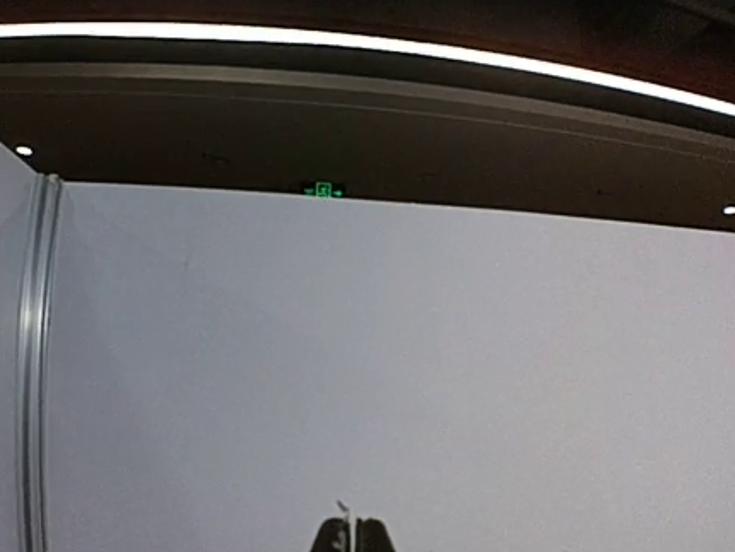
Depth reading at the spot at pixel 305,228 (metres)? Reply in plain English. Roughly 0.71 m.
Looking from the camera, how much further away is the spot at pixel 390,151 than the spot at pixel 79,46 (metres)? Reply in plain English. Close to 0.91 m.
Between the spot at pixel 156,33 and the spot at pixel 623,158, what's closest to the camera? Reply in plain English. That would be the spot at pixel 156,33.
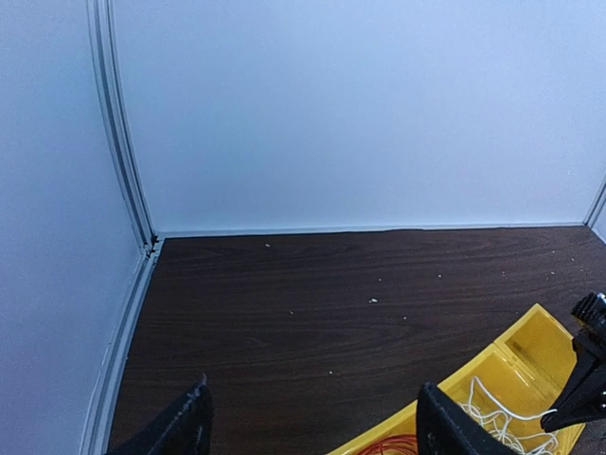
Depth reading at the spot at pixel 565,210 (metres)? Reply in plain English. Roughly 0.70 m.
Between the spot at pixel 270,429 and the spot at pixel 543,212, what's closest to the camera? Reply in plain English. That would be the spot at pixel 270,429.
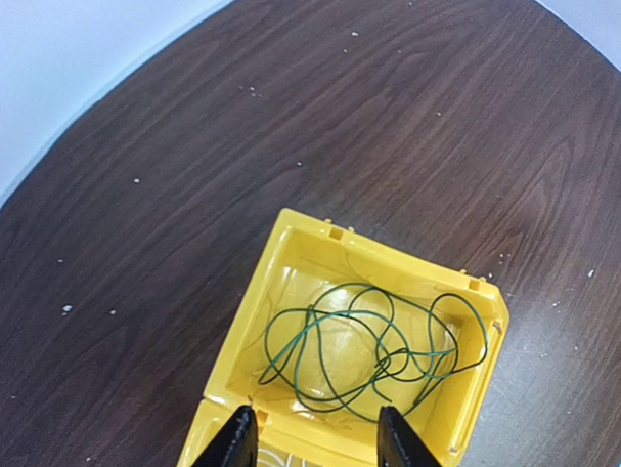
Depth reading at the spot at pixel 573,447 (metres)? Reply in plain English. Roughly 0.21 m.
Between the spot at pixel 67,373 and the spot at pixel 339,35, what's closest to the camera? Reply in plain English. That would be the spot at pixel 67,373.
